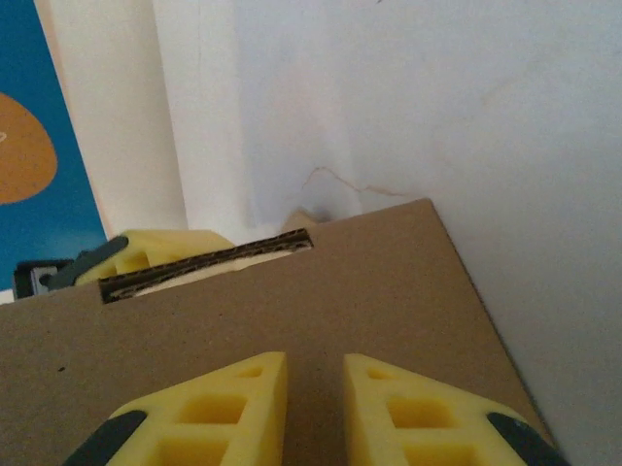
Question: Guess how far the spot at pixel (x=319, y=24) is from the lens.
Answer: 17.1 cm

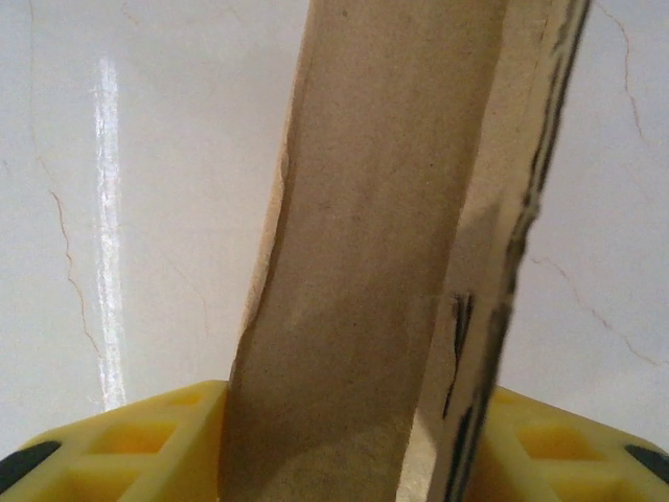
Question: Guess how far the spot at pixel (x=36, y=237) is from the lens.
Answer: 22.5 cm

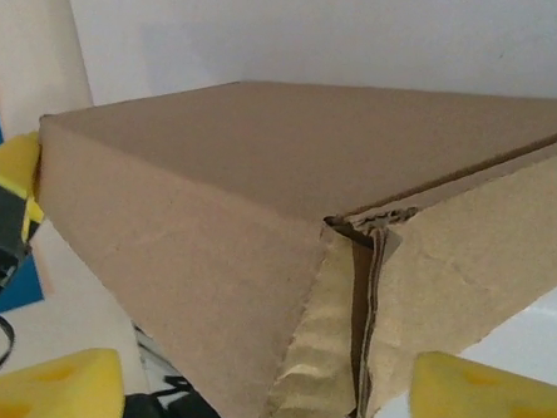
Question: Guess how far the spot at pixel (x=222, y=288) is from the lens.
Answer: 12.3 cm

